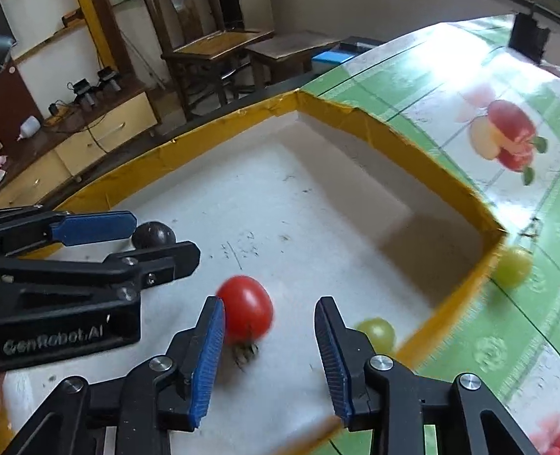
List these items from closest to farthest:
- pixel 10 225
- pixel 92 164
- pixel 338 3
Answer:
pixel 10 225 → pixel 338 3 → pixel 92 164

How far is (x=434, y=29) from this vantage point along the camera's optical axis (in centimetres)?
27.4

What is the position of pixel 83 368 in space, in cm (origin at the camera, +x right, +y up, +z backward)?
(-11.9, -8.7, -14.1)

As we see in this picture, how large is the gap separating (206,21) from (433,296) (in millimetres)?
1792

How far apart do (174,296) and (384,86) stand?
0.247 meters

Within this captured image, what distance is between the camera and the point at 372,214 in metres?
0.188

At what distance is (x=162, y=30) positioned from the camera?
4.083ft

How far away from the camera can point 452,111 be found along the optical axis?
0.222 meters

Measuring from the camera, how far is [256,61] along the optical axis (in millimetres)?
1191

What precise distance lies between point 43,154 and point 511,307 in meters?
1.768

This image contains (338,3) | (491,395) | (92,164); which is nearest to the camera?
(491,395)

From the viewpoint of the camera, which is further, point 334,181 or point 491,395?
point 334,181

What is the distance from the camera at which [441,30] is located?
0.892 feet

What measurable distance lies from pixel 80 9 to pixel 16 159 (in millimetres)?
943

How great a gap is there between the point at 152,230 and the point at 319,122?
145 mm

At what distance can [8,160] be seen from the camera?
122.6 cm

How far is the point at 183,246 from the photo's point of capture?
14.2cm

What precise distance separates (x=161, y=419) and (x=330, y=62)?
33.7 centimetres

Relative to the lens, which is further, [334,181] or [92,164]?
[92,164]

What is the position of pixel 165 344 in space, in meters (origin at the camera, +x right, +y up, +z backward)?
(-0.063, -0.065, -0.150)

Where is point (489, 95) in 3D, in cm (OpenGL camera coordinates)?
(20.5, 12.7, -22.1)

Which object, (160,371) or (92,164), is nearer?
(160,371)

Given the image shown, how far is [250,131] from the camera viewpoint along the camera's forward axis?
224 millimetres
